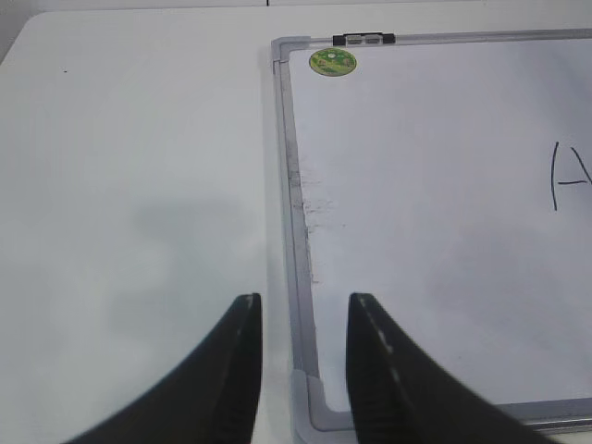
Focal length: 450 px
Please verify whether the lens is less than 70cm from the white table at x=139, y=185.
A. Yes
B. No
A
Is the spot at pixel x=511, y=97 at a shallower depth than the spot at pixel x=570, y=265?
A. No
B. Yes
A
Of the two, the spot at pixel x=20, y=36 and the spot at pixel x=78, y=352, which is closest to the camera?
A. the spot at pixel x=20, y=36
B. the spot at pixel x=78, y=352
B
distance camera the spot at pixel x=138, y=413
A. 6.8cm
B. 4.3cm
C. 2.8cm
A
Give the depth of the spot at pixel x=208, y=173 relative to the camera.
A. 42.6cm
B. 24.0cm
A
what is distance of the spot at pixel x=345, y=31 to the camera
A. 91.6cm
B. 234.1cm
C. 57.3cm
D. 146.5cm
C
